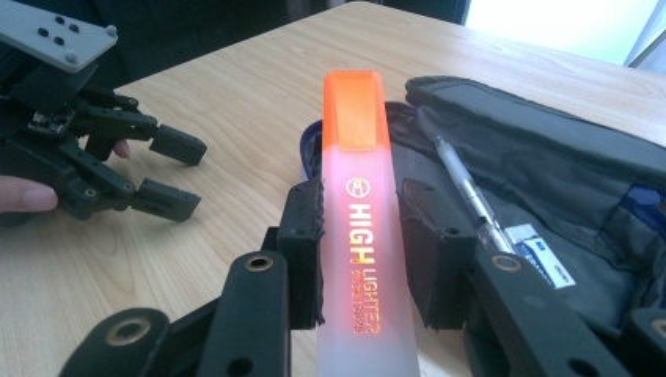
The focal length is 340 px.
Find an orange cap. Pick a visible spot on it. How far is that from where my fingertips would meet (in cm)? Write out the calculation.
Where the fingertips would meet: at (359, 207), depth ≈ 11.2 cm
Orange cap: at (354, 129), depth ≈ 11.6 cm
Forward = object depth − fingertip depth = 11.6 − 11.2 = 0.4 cm
Right of the fingertips ≈ -0.1 cm
Down from the fingertips ≈ -2.6 cm
Total distance = √(forward² + right² + down²) = √(0.4² + (-0.1)² + (-2.6)²) = 2.6 cm
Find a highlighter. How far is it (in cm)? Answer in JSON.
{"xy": [366, 341], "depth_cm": 7.8}
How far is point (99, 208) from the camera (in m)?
0.21
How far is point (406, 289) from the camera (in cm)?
8.4
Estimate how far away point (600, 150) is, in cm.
20.8
